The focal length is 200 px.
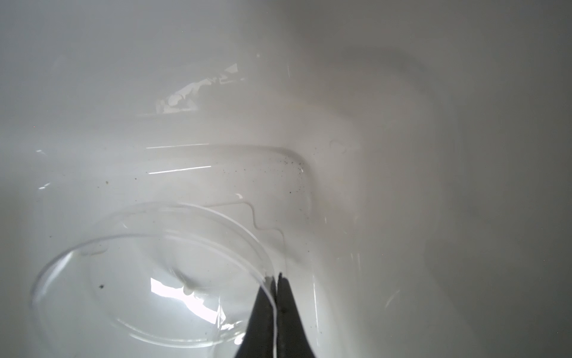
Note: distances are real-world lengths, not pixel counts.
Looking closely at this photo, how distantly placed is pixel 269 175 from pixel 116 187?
0.103m

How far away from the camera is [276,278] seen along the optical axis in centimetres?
15.0

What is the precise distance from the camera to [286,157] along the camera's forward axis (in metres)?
0.154

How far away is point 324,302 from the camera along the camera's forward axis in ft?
0.509

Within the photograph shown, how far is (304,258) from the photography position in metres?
0.153

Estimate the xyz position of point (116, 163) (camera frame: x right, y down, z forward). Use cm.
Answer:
(-10.7, -0.7, 13.5)

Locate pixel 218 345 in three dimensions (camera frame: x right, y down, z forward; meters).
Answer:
(-0.040, 0.114, 0.142)

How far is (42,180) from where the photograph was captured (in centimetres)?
13.0

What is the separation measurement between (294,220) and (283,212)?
1.1 centimetres

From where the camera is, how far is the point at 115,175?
0.134m

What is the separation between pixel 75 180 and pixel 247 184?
112mm

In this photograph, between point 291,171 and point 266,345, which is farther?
point 291,171

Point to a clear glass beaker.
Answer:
(148,279)

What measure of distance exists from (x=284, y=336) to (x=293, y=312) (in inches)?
0.41

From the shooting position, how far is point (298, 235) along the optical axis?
15.3 cm

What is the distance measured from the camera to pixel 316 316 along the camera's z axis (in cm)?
15.4
